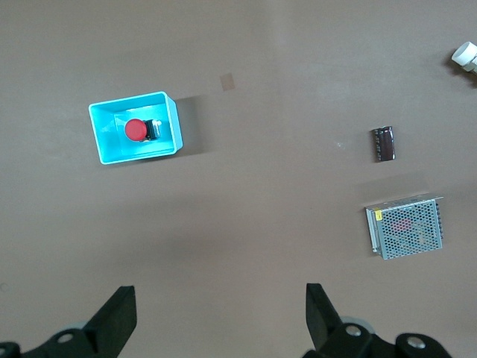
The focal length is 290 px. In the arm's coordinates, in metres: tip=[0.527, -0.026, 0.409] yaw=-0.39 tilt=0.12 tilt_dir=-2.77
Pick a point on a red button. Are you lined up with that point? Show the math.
Red button: at (136, 130)
Going straight down, the gripper lands at: (254, 176)
Error right in the picture ≈ -0.200 m
Error up in the picture ≈ 0.096 m
Picture right, in the arm's axes = (cos(yaw), sin(yaw)) = (cos(-0.39), sin(-0.39)) = (0.925, -0.380)
Picture up, in the arm's axes = (-sin(yaw), cos(yaw)) = (0.380, 0.925)
Move = error right × picture right + error up × picture up = -0.200 × (0.925, -0.380) + 0.096 × (0.380, 0.925) = (-0.149, 0.165) m
Goal = tip + move = (0.527, -0.026) + (-0.149, 0.165) = (0.378, 0.139) m
Distance to move = √((-0.149)² + 0.165²) = 0.222 m
Lined up (within 0.02 m)? 0.222 ≥ 0.02, so no
